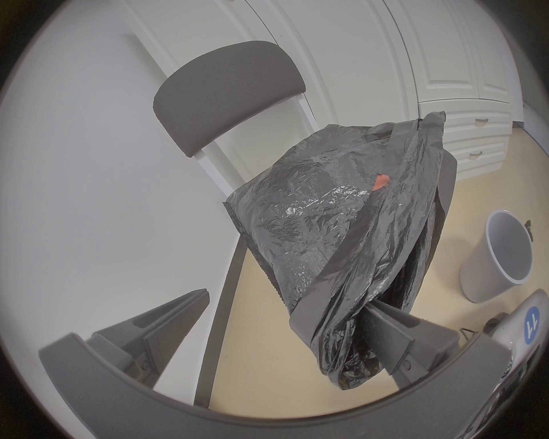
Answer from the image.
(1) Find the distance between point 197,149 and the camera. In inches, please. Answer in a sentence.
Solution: The camera sees point 197,149 at a depth of 11.5 inches.
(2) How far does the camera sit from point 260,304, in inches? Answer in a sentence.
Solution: The estimated depth of point 260,304 from the camera is 25.2 inches.
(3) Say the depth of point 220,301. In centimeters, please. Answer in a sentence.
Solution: The camera sees point 220,301 at a depth of 65.1 centimeters.
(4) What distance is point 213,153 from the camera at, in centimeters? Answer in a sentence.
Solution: In this image, the depth of point 213,153 is roughly 56.1 centimeters.
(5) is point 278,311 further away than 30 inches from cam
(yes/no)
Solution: No.
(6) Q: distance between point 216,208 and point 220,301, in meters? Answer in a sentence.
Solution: Measured in 3D, the distance from point 216,208 to point 220,301 is 0.496 meters.
